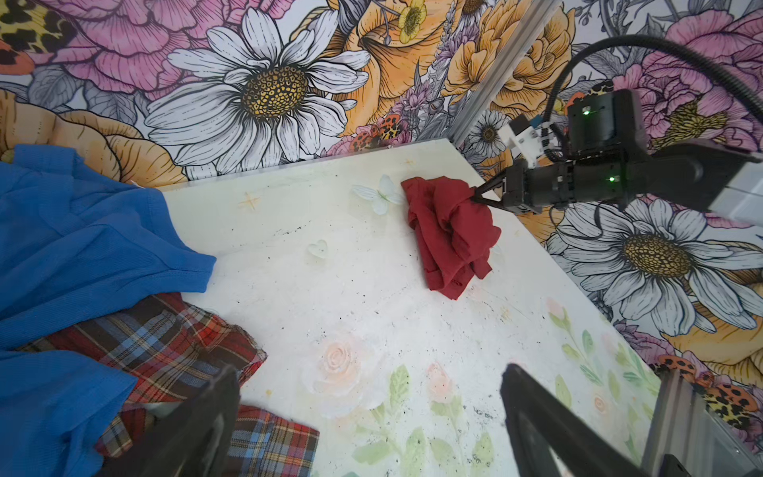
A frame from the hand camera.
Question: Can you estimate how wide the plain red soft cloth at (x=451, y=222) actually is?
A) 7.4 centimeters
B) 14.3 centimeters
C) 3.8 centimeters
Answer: B) 14.3 centimeters

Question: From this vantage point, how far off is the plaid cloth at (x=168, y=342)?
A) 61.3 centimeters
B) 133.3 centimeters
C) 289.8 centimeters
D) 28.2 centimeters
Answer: D) 28.2 centimeters

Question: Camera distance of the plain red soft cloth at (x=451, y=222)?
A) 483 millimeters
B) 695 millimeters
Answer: A) 483 millimeters

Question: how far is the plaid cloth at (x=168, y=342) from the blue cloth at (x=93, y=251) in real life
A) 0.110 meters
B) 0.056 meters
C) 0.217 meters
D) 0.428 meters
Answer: A) 0.110 meters

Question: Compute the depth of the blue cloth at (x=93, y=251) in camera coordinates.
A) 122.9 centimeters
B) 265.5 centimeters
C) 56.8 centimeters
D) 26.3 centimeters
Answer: D) 26.3 centimeters

